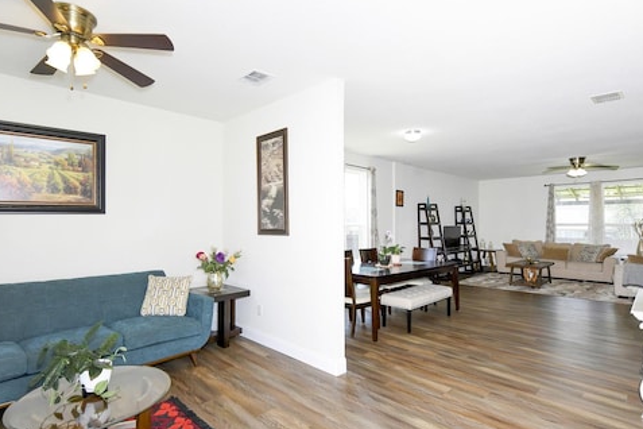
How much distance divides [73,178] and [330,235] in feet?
8.00

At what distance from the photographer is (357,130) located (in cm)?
506

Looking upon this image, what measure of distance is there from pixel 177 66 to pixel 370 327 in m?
3.60

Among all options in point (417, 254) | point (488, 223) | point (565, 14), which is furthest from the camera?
point (488, 223)

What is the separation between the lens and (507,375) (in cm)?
317

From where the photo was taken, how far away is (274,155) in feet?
12.4

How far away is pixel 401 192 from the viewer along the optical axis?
7.67 metres

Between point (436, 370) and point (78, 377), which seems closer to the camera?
point (78, 377)

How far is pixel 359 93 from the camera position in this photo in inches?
144

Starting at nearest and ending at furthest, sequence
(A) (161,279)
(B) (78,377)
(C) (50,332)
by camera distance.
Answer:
(B) (78,377)
(C) (50,332)
(A) (161,279)

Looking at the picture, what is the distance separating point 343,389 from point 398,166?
551cm

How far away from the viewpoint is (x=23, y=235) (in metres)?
3.04

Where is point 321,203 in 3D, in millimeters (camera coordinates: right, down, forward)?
(-8, -99, 3315)

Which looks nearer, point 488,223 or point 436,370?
point 436,370

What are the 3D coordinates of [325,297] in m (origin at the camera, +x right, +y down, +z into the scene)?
(0.03, 0.74, 3.27)

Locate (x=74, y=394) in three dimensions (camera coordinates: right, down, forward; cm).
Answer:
(-131, 95, 186)

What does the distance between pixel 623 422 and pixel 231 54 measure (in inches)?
144

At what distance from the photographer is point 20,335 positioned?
2.72 metres

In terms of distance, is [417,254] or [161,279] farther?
[417,254]

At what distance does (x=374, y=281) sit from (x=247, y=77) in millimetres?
2456

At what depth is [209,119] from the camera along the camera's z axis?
4.32m

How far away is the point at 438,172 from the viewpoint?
897cm

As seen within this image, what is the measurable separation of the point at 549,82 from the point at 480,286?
5.02m
